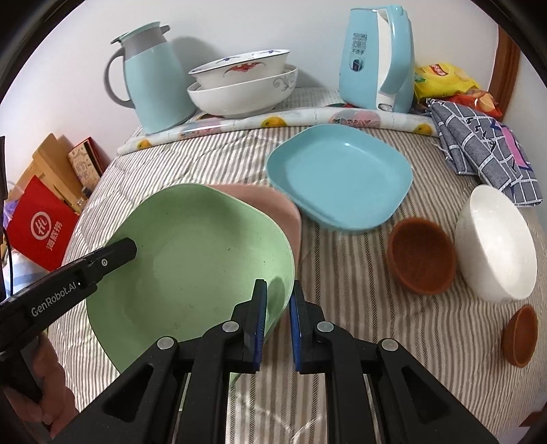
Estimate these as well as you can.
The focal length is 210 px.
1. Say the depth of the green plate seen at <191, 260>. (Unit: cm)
15.8 cm
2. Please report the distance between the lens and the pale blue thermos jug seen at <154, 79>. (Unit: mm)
255 mm
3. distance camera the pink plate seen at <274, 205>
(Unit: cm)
18.1 cm
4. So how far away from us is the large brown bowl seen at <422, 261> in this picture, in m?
0.158 m
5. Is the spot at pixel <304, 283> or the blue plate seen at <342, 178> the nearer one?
the spot at pixel <304, 283>
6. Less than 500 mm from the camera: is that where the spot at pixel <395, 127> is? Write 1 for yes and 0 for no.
1
